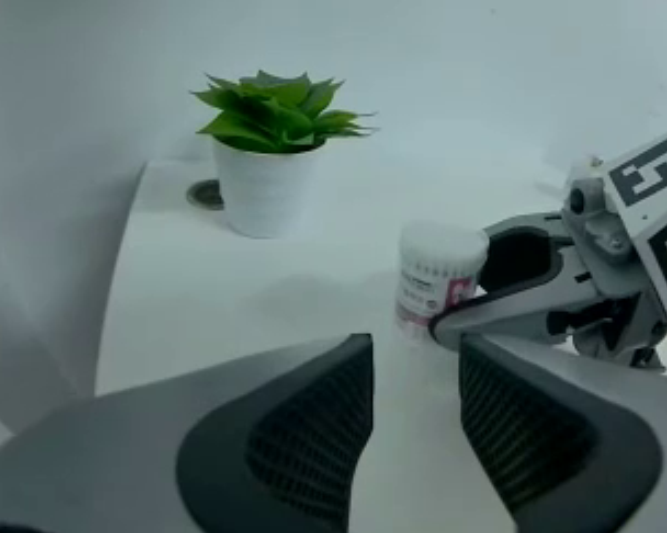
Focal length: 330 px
<question>please estimate depth for the point at (446,44)
[A] 23 centimetres [B] 41 centimetres</question>
<answer>[B]</answer>
<question>please estimate depth for the container at (442,268)
[A] 7 centimetres [B] 18 centimetres [C] 12 centimetres [D] 28 centimetres</question>
<answer>[B]</answer>
<question>please estimate depth for the point at (448,310)
[A] 10 centimetres [B] 19 centimetres</question>
<answer>[B]</answer>
<question>please estimate depth for the point at (369,137)
[A] 29 centimetres [B] 49 centimetres</question>
<answer>[B]</answer>
<question>please estimate depth for the point at (479,354)
[A] 17 centimetres [B] 10 centimetres</question>
<answer>[B]</answer>
<question>please estimate depth for the point at (321,183)
[A] 43 centimetres [B] 73 centimetres</question>
<answer>[A]</answer>
<question>The point at (538,435) or the point at (264,189): which one is farther away from the camera?
[A] the point at (264,189) [B] the point at (538,435)</question>
<answer>[A]</answer>
<question>I'd like to know the distance between the container at (442,268) and the point at (538,435).
[A] 22 centimetres [B] 4 centimetres [C] 12 centimetres [D] 6 centimetres</question>
<answer>[C]</answer>
